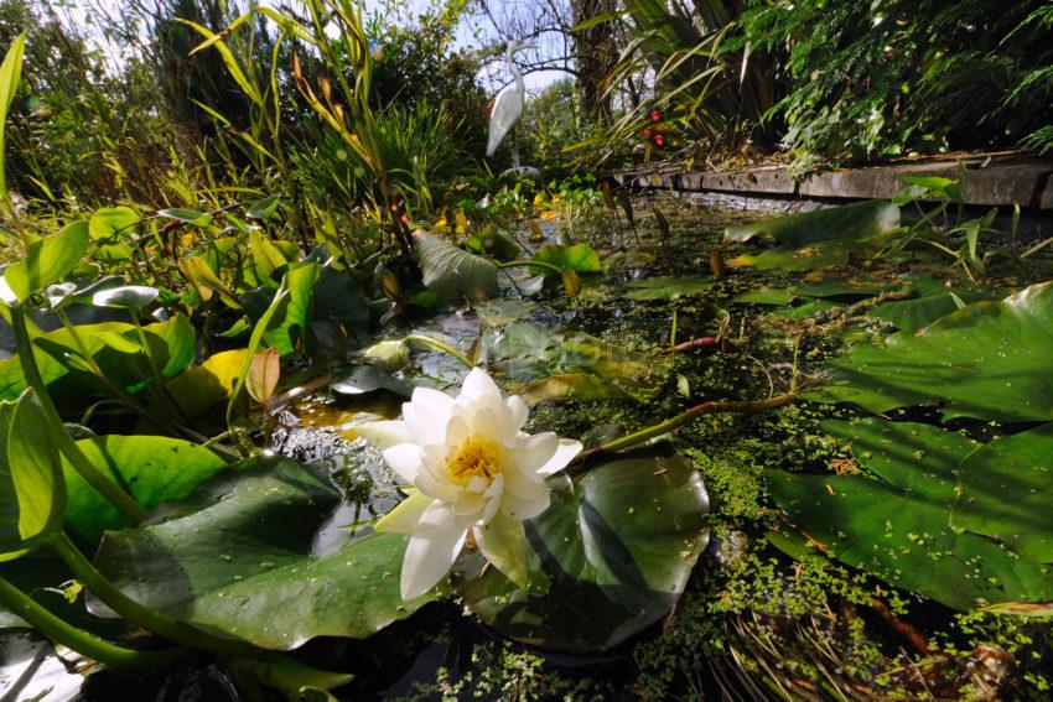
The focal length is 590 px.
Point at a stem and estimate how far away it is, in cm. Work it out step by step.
Location: (685, 420)
Endpoints: (574, 459), (794, 395)
Span in pixels = √((794 - 574)² + (459 - 395)²) = 229 px
True span ≈ 16.4 cm
Depth = focal length · true span / span in pixels = 590 · 16.4 / 229 = 42.3 cm
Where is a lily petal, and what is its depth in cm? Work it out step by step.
Location: (431, 550)
Endpoints: (408, 598), (450, 511)
Span in pixels = √((450 - 408)² + (598 - 511)²) = 97 px
True span ≈ 5.0 cm
Depth = focal length · true span / span in pixels = 590 · 5.0 / 97 = 30.4 cm
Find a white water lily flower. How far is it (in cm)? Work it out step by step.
Location: (466, 477)
Endpoints: (426, 591), (491, 378)
Span in pixels = √((491 - 426)² + (591 - 378)²) = 223 px
True span ≈ 11.6 cm
Depth = focal length · true span / span in pixels = 590 · 11.6 / 223 = 30.7 cm
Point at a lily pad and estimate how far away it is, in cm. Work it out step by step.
Location: (259, 561)
Endpoints: (103, 541), (435, 593)
Span in pixels = √((435 - 103)² + (593 - 541)²) = 336 px
True span ≈ 19.6 cm
Depth = focal length · true span / span in pixels = 590 · 19.6 / 336 = 34.4 cm
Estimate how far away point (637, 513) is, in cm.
38.7
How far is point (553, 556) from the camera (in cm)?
36.7
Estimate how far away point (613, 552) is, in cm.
36.6
